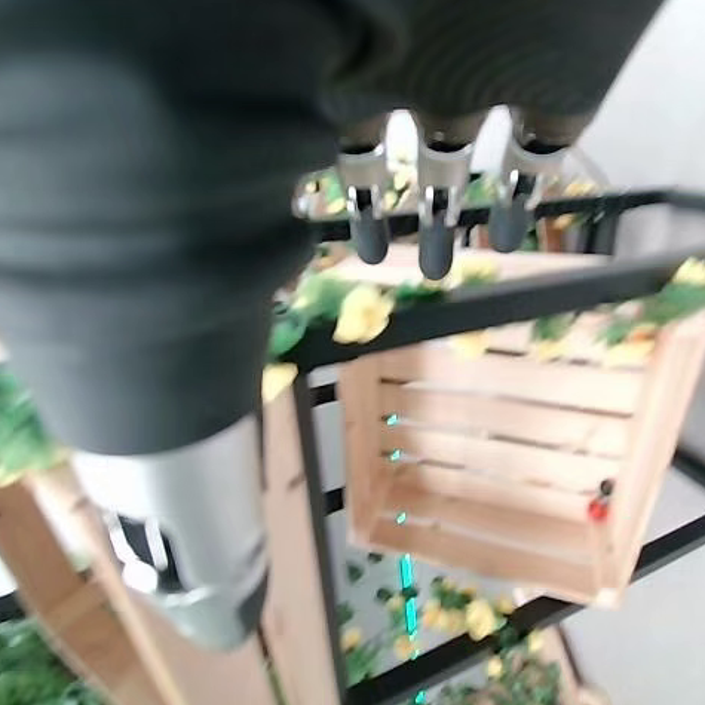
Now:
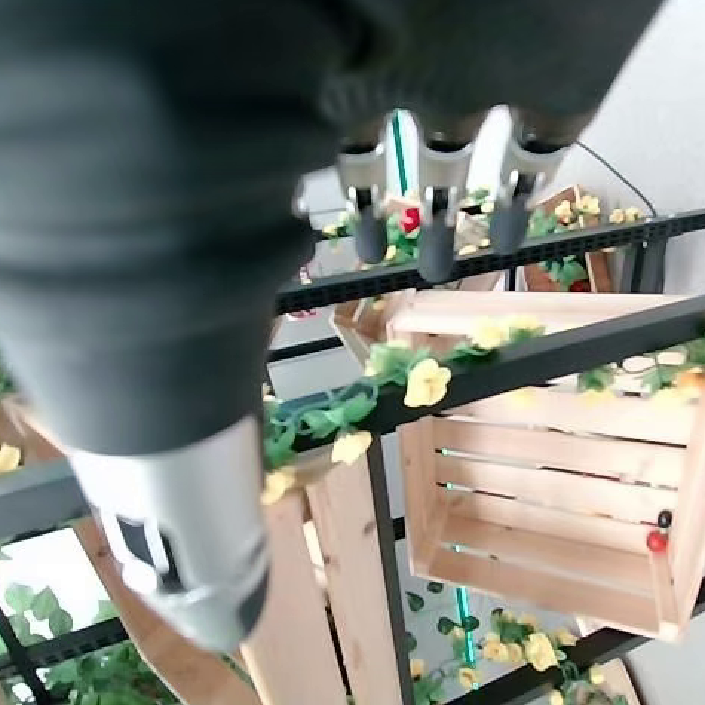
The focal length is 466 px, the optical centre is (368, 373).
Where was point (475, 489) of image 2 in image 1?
[421, 459]
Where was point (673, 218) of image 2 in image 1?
[626, 193]
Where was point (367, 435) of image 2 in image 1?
[293, 367]
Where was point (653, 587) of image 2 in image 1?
[592, 554]
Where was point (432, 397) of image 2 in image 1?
[369, 331]
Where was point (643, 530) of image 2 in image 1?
[584, 499]
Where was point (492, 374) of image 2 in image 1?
[438, 315]
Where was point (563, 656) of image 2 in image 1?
[502, 622]
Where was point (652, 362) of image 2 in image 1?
[607, 316]
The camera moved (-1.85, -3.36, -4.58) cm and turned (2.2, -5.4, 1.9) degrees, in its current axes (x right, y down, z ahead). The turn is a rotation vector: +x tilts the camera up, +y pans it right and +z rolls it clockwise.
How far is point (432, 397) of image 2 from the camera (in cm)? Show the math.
In image 1: (369, 331)
Lens distortion: small
With the camera's turn undone = (369, 331) rotated by (-2.2, 5.4, -1.9) degrees = (412, 348)
Parallax in y = 348 - 397 = -49 px
Pixels from centre = 348 - 373 = -25 px
Depth = (focal length * move down - pixels from centre * move ahead) / parallax = (466 * (-3.36) - (-25) * (-4.58)) / (-49) = (-1565.76 - 114.5) / (-49) = -1680.26 / (-49) = 34.3 cm
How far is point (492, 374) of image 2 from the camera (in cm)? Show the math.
In image 1: (438, 315)
Lens distortion: small
With the camera's turn undone = (438, 315) rotated by (-2.2, 5.4, -1.9) degrees = (482, 329)
Parallax in y = 329 - 374 = -45 px
Pixels from centre = 329 - 373 = -44 px
Depth = (focal length * move down - pixels from centre * move ahead) / parallax = (466 * (-3.36) - (-44) * (-4.58)) / (-45) = (-1565.76 - 201.52) / (-45) = -1767.28 / (-45) = 39.3 cm
